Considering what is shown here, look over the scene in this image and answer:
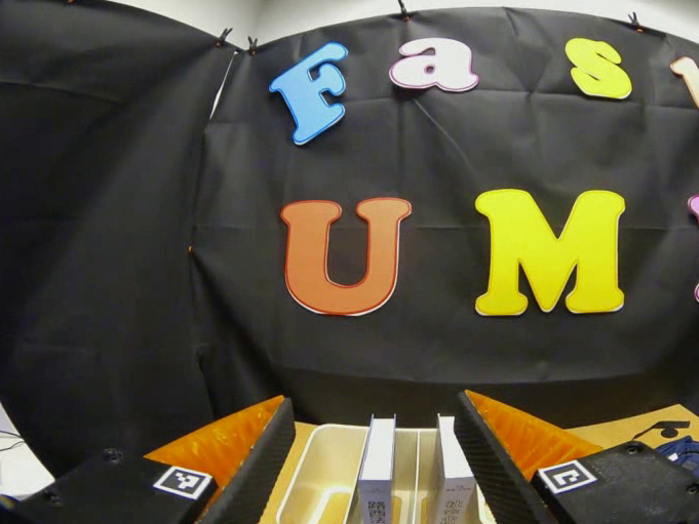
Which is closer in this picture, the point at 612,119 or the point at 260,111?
the point at 612,119

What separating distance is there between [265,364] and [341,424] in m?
0.25

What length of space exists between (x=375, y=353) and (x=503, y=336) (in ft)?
0.88

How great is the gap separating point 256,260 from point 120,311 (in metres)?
0.37

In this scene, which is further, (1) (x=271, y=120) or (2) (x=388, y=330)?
(1) (x=271, y=120)

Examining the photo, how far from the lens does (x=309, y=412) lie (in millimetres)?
716

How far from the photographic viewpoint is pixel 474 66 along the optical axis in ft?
2.09

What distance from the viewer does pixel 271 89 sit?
836 millimetres

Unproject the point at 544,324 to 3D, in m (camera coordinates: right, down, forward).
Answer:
(0.383, 0.143, 0.550)

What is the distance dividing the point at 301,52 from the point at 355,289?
84.5 centimetres

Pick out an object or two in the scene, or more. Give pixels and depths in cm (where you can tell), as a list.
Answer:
- schoolbag (693,458)
- white slotted plastic bookshelf (318,493): 38.5 cm

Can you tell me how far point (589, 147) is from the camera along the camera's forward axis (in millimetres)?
534

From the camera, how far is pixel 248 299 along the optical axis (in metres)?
0.76

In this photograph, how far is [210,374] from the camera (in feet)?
2.53

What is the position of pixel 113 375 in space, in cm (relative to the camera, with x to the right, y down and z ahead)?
(-54.9, 29.1, 55.7)

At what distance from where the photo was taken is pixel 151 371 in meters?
0.64

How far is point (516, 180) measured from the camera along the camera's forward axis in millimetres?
590
